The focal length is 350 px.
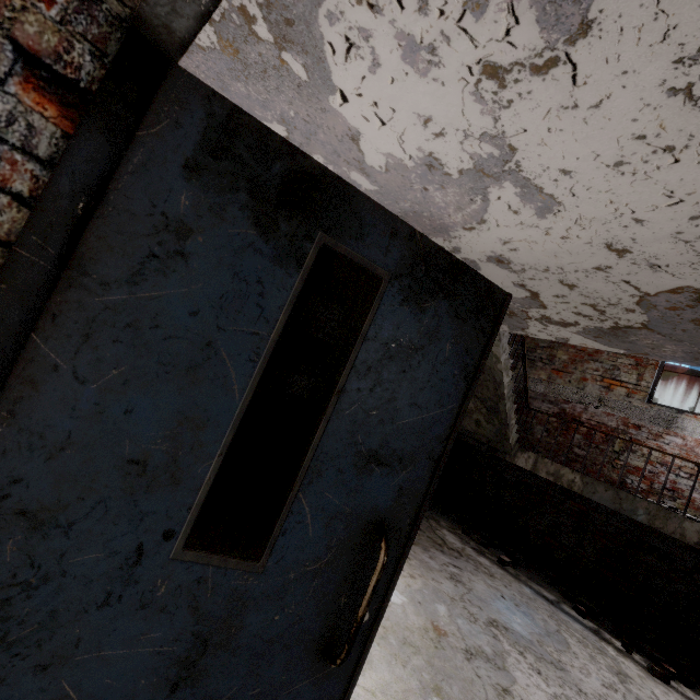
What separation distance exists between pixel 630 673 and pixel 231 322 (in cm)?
566

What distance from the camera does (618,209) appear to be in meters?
2.04

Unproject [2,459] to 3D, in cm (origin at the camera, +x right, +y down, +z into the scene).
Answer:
(-74, 23, 75)

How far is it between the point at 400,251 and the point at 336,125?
180 cm

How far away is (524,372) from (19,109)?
22.5ft

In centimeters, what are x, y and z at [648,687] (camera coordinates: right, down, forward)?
(309, 350, 363)

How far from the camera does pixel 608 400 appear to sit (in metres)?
7.27

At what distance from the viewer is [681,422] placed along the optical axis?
642 centimetres

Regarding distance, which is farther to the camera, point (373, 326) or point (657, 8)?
point (657, 8)

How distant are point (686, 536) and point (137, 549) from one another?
682cm

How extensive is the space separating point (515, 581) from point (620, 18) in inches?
237

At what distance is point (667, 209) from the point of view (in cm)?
190

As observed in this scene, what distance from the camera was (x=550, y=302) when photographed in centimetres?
354

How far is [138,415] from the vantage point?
836 mm

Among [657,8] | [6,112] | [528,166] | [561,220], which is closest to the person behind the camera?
[6,112]

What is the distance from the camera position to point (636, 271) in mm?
2516

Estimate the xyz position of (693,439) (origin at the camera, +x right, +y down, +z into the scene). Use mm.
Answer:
(6131, 1589, 6238)

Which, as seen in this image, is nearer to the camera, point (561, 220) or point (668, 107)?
point (668, 107)

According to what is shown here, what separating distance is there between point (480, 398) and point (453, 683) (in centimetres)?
446

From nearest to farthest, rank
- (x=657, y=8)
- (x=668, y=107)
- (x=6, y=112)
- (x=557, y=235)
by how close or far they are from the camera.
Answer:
(x=6, y=112), (x=657, y=8), (x=668, y=107), (x=557, y=235)

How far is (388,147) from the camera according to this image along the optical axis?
235cm

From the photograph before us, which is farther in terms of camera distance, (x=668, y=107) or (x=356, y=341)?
(x=668, y=107)

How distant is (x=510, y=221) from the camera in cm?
257
